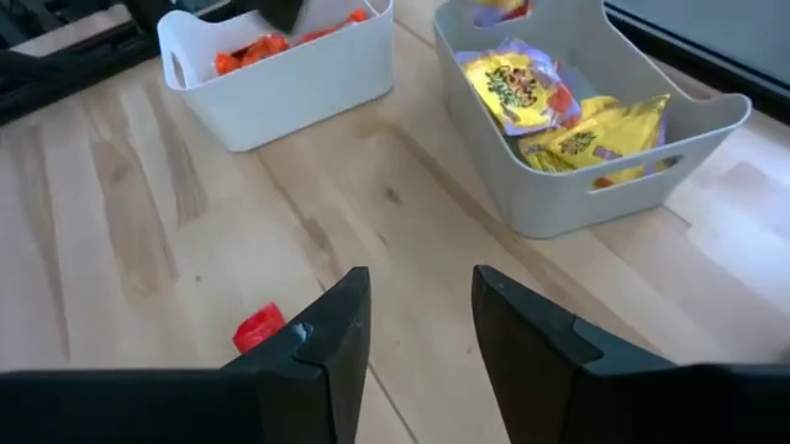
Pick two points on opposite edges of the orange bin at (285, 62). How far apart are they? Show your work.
True span ≈ 18.6 cm
Edges: (166, 84), (393, 66)
Span in the image = sqrt((393 - 166)^2 + (84 - 66)^2) = 228 px
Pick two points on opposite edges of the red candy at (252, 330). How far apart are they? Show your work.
True span ≈ 3.4 cm
Edges: (234, 343), (280, 312)
Span in the image = sqrt((280 - 234)^2 + (343 - 312)^2) = 55 px
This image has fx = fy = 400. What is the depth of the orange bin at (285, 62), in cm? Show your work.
Depth = focal length * true span / span in the image = 400 * 18.6 / 228 = 32.6 cm
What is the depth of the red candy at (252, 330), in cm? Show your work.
Depth = focal length * true span / span in the image = 400 * 3.4 / 55 = 24.7 cm
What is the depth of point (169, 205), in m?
0.35
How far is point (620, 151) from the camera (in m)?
0.26
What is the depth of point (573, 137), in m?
0.29
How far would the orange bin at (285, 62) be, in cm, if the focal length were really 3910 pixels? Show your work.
Depth = focal length * true span / span in the image = 3910 * 18.6 / 228 = 319.0 cm
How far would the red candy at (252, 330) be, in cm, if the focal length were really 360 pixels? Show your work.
Depth = focal length * true span / span in the image = 360 * 3.4 / 55 = 22.3 cm
